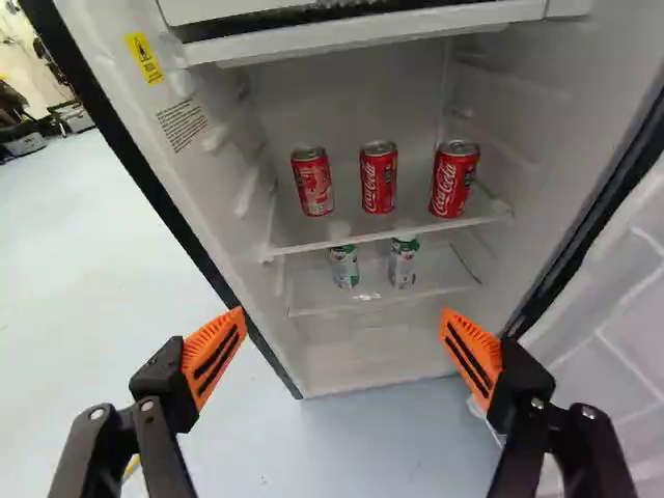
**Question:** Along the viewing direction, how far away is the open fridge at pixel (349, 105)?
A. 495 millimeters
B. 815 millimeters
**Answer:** A

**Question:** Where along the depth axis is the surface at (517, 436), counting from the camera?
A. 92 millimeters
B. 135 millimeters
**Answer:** A

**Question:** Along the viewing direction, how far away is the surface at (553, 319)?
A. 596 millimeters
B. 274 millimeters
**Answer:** B

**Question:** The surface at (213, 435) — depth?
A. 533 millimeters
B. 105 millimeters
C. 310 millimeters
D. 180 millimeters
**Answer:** A

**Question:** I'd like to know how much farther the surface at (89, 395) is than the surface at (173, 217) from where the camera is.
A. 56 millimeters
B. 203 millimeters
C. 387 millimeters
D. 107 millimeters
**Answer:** C

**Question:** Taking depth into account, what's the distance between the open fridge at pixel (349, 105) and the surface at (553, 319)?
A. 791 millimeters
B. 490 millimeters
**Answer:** B

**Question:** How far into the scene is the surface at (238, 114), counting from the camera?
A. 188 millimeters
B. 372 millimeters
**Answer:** B

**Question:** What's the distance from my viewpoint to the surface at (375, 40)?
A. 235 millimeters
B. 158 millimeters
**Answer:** A

